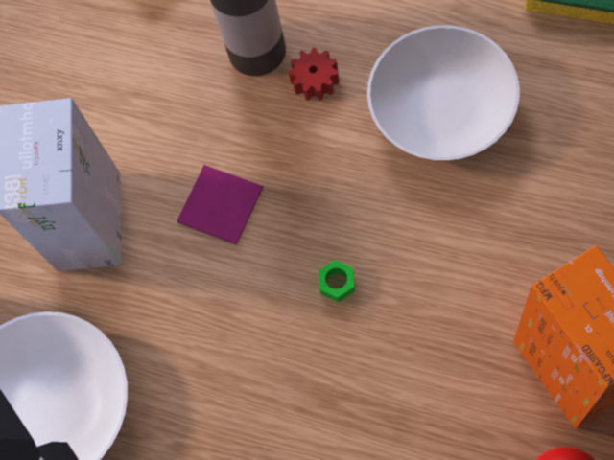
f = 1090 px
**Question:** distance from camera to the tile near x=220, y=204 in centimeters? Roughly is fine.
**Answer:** 106

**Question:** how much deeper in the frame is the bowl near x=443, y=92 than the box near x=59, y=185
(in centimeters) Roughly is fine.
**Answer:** 17

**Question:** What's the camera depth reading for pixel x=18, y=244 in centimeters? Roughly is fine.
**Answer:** 107

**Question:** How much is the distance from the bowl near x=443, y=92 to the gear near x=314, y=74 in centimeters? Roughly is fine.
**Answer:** 13

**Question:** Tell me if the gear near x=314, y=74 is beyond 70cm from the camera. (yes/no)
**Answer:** yes

